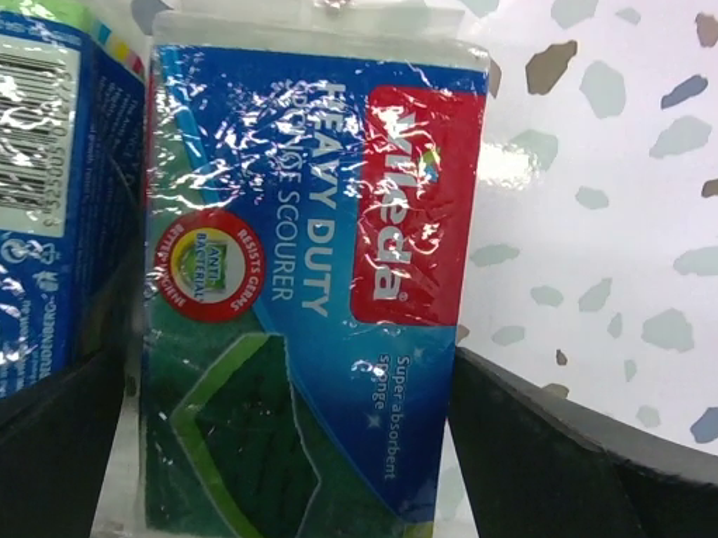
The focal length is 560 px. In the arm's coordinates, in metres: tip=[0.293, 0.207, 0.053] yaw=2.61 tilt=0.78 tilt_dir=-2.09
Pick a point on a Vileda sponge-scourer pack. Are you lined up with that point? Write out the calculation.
Vileda sponge-scourer pack: at (314, 156)
Going straight down, the gripper lands at: (281, 361)
Offset right in the picture ~ 0.007 m
Offset up in the picture ~ 0.051 m
Picture right, in the arm's axes = (cos(yaw), sin(yaw)) = (cos(2.61), sin(2.61)) = (-0.862, 0.507)
Picture up, in the arm's axes = (-sin(yaw), cos(yaw)) = (-0.507, -0.862)
Move = offset right * picture right + offset up * picture up = 0.007 * (-0.862, 0.507) + 0.051 * (-0.507, -0.862) = (-0.032, -0.040) m
Goal = tip + move = (0.293, 0.207) + (-0.032, -0.040) = (0.261, 0.167) m
Length of the move = sqrt((-0.032)**2 + (-0.040)**2) = 0.051 m
Lined up (within 0.02 m)? 0.051 >= 0.02, so no
